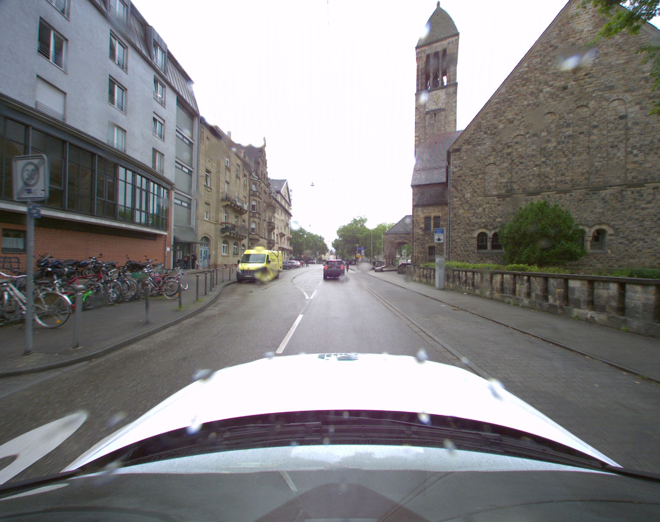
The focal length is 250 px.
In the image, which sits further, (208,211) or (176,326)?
(208,211)

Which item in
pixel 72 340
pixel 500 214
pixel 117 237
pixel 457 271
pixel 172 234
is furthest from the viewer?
pixel 172 234

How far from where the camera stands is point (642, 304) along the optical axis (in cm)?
483

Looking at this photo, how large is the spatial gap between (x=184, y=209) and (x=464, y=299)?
2495cm

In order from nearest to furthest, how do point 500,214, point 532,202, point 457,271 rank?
point 457,271 → point 532,202 → point 500,214

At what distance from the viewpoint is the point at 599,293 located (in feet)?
18.4

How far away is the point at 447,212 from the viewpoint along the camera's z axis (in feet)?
74.6

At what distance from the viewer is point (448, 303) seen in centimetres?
865

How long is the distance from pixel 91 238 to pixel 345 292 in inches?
590

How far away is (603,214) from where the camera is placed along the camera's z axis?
1659 centimetres

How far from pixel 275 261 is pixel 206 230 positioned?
11.3 metres

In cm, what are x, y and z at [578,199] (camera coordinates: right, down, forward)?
(1689, -414, 1713)

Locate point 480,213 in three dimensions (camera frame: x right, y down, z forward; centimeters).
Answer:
(1157, -362, 1958)

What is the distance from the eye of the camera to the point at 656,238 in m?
15.6

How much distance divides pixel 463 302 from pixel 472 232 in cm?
1328

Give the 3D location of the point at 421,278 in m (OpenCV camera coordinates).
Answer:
(5.97, 1.32, 17.03)

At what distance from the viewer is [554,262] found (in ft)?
57.9

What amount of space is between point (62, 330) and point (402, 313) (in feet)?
25.1

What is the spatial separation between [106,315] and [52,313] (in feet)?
3.59

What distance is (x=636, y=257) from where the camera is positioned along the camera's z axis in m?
15.9

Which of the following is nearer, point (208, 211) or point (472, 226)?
point (472, 226)

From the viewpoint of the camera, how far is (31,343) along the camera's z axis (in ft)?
12.2

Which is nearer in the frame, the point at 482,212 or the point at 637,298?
the point at 637,298
